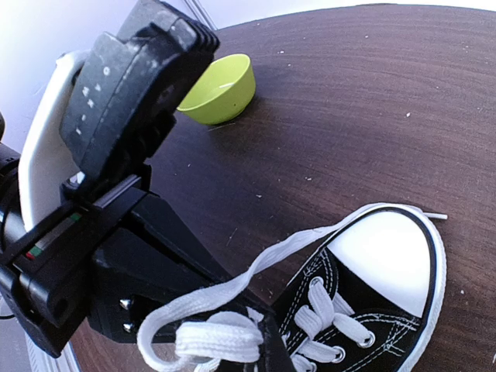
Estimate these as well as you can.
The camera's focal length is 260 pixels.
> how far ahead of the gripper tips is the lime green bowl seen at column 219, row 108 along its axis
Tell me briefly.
Looks like 0.240 m.
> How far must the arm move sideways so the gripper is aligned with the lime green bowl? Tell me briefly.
Just about 0.039 m left.
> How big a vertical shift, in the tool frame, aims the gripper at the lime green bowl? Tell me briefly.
0.050 m up in the tool frame.
